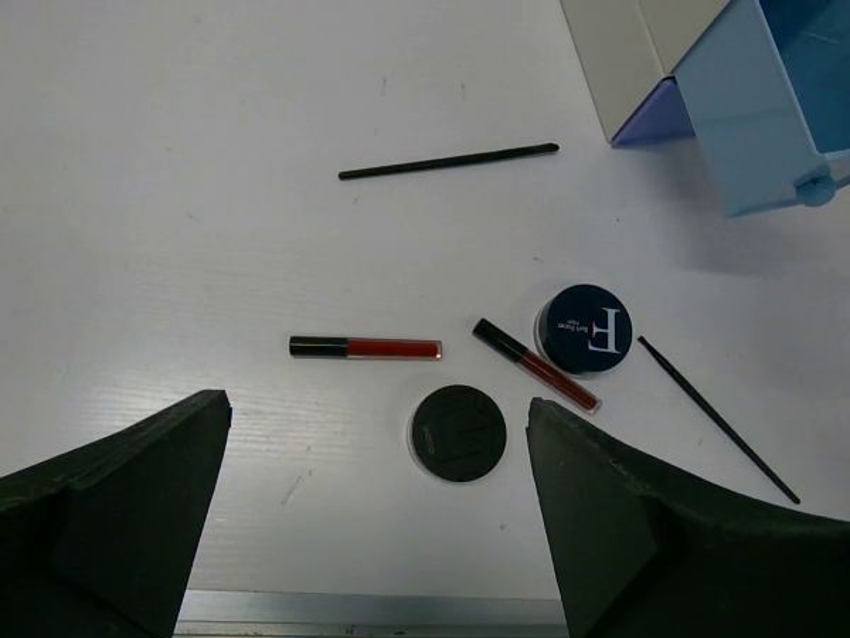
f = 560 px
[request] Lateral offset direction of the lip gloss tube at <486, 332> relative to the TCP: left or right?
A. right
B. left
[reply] A
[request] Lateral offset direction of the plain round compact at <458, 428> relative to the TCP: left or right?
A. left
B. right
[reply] B
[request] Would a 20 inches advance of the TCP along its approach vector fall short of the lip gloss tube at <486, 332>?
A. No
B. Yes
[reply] A
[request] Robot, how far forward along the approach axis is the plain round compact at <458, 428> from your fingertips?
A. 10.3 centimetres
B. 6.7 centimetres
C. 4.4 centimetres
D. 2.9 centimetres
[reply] A
